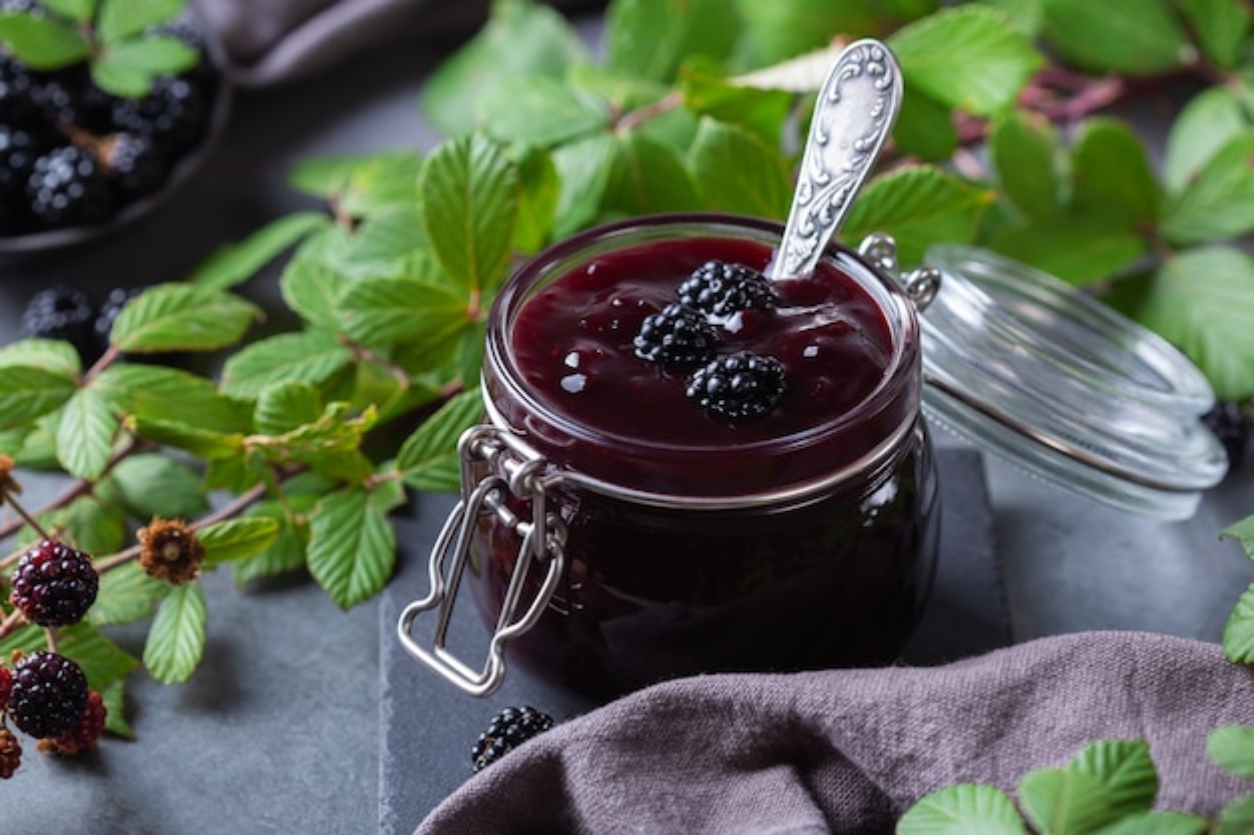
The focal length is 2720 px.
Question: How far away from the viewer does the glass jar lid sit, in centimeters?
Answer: The range from the camera to the glass jar lid is 63.5 cm.

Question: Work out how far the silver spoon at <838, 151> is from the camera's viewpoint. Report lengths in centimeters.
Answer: The silver spoon at <838, 151> has a depth from the camera of 60.5 cm.

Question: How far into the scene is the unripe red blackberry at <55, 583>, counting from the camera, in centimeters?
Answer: Looking through the camera, the unripe red blackberry at <55, 583> is about 58.8 cm away.

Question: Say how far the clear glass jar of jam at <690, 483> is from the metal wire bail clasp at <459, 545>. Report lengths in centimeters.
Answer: Going straight from the clear glass jar of jam at <690, 483> to the metal wire bail clasp at <459, 545> covers 5.8 cm.

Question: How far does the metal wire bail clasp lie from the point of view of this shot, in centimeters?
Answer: The z-distance from the camera to the metal wire bail clasp is 58.2 cm.

